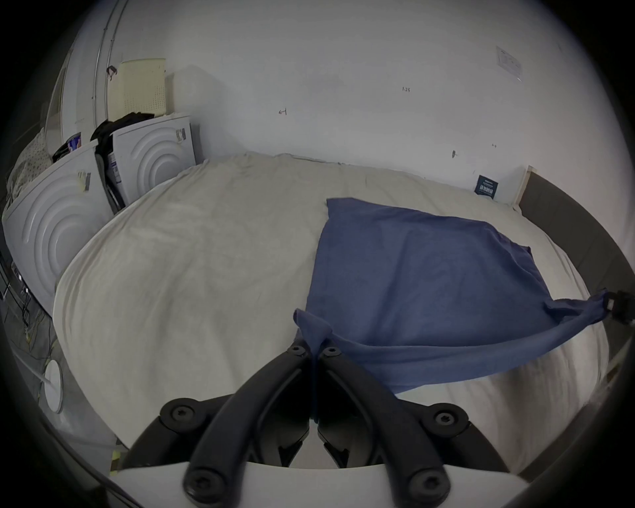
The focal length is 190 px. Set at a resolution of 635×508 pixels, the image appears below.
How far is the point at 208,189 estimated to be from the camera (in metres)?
0.527

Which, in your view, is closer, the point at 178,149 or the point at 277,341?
the point at 277,341

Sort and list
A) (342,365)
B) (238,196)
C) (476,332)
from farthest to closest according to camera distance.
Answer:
(238,196), (476,332), (342,365)

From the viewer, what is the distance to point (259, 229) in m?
0.362

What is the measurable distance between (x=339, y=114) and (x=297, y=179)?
561mm

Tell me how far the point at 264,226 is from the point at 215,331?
232mm

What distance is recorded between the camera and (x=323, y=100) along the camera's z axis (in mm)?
776

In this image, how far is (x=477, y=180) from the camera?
83.3cm

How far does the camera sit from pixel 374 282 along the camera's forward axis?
0.855ft

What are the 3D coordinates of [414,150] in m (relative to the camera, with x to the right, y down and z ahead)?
(0.532, -0.576, 0.852)

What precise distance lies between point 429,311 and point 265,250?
0.896 ft

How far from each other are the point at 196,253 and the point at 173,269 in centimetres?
5.2

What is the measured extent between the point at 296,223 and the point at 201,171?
0.654 metres

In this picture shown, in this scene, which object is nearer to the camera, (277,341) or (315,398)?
(315,398)

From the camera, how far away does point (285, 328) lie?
0.213 metres

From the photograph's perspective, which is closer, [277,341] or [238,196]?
[277,341]

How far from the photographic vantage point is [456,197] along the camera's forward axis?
0.662m

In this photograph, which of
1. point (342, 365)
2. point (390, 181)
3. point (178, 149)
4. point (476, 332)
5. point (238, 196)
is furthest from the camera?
point (178, 149)

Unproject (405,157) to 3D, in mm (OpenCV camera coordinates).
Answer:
(488, -545, 886)

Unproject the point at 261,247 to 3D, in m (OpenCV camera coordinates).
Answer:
(-0.099, -0.014, 0.322)

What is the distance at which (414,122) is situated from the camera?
2.468ft

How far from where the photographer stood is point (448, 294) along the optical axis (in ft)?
0.801

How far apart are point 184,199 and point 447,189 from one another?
1.104 metres
